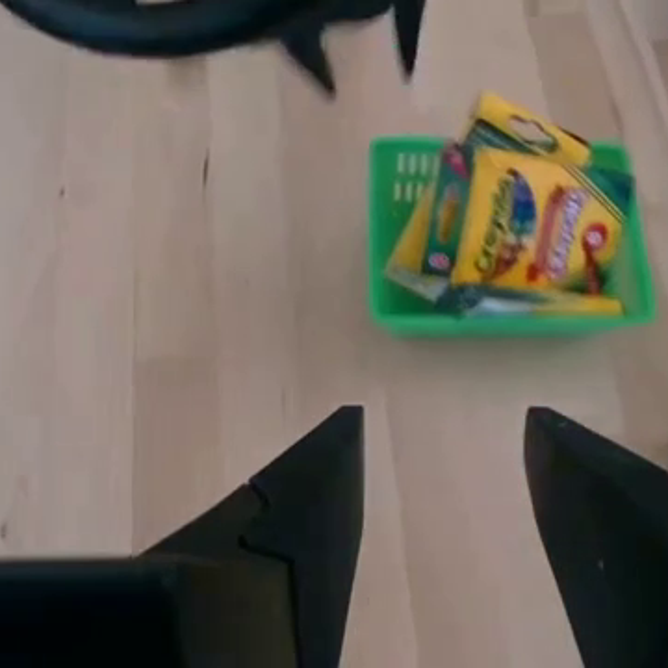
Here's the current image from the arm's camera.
Does the hand have to go higher or lower in its camera image to point at the green basket at (x=405, y=156)?
up

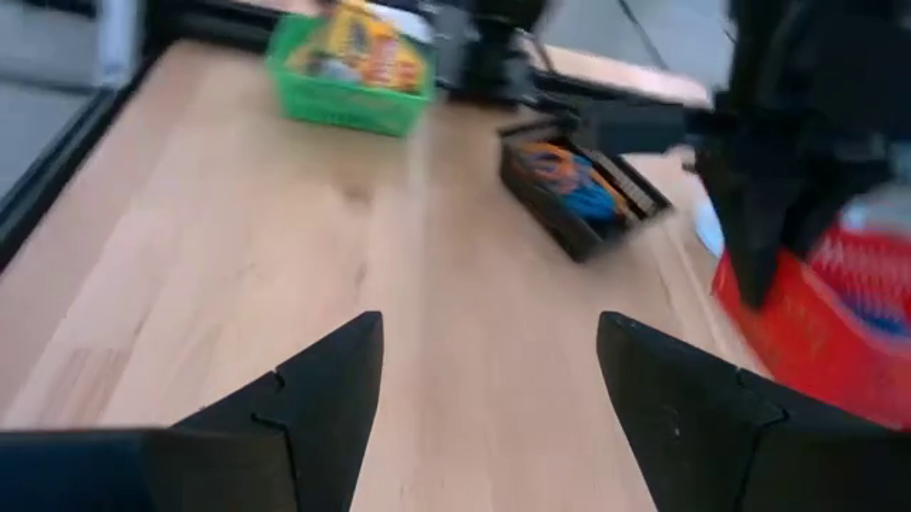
Does the hand have to go higher or lower in its camera image to point at the green basket at (x=320, y=100)?
up

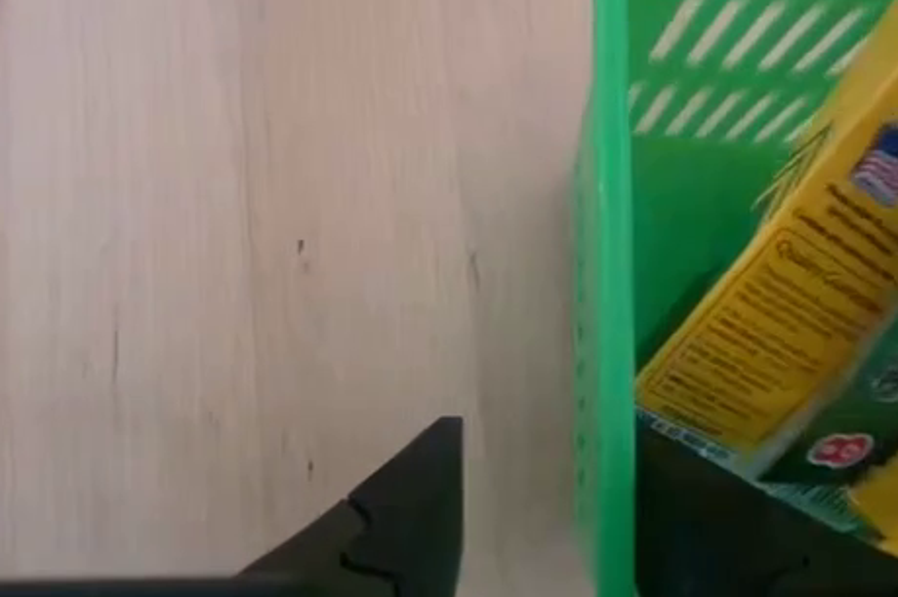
Does the hand have to go higher or lower in its camera image to point at the green basket at (x=719, y=61)?
up

